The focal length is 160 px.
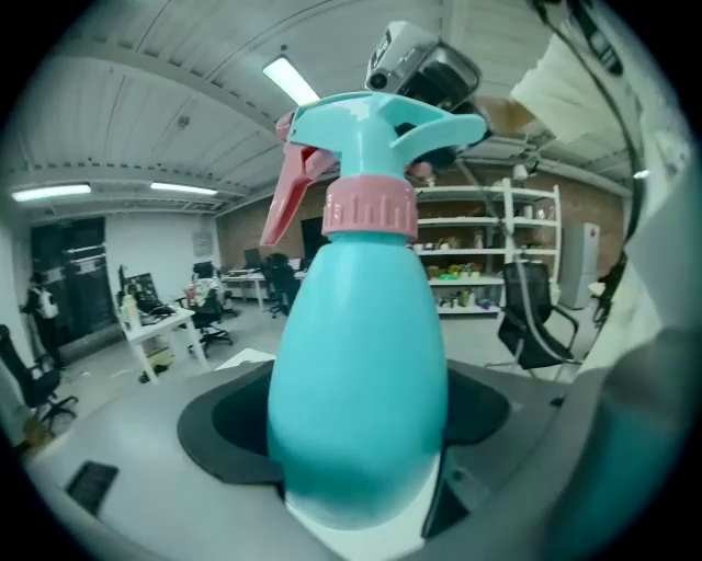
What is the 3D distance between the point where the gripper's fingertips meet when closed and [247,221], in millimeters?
4809

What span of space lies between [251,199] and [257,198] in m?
0.186

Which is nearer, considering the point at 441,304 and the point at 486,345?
the point at 486,345

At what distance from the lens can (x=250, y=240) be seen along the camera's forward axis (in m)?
3.837

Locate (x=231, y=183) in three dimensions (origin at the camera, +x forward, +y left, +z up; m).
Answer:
(3.012, 2.682, 2.230)

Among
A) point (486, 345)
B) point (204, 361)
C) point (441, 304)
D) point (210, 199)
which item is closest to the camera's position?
point (204, 361)

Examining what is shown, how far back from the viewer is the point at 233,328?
253.5cm

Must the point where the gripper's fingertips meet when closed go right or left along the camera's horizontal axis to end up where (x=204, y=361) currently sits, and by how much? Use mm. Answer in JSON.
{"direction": "left", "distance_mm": 1403}

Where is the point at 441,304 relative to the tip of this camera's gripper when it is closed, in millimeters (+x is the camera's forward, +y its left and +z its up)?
(2262, -1425, -313)

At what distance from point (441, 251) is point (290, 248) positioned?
2973 mm

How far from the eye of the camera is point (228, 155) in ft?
6.539

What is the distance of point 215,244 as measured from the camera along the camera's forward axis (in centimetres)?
423.1

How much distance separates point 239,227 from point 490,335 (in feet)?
18.682

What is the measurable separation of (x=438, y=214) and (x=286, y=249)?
312.1 cm

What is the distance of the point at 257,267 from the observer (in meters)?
3.410

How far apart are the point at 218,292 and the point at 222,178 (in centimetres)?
260.0

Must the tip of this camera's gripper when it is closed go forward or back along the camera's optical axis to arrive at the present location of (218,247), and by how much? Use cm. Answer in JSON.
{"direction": "forward", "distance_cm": 417.8}

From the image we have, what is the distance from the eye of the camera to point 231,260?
416.5 centimetres

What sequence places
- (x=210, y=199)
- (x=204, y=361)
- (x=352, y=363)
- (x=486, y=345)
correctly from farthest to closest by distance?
1. (x=210, y=199)
2. (x=486, y=345)
3. (x=204, y=361)
4. (x=352, y=363)

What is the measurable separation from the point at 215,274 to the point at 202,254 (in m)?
2.981

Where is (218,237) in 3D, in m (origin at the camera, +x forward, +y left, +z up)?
(4.230, 3.986, 1.330)

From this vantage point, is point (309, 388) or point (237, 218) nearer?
point (309, 388)

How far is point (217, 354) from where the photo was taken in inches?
69.66

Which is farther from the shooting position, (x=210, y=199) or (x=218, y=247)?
(x=218, y=247)

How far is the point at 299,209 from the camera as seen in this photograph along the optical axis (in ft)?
10.875

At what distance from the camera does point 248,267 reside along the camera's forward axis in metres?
3.526

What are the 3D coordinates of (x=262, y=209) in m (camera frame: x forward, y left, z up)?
(3.593, 2.103, 1.726)
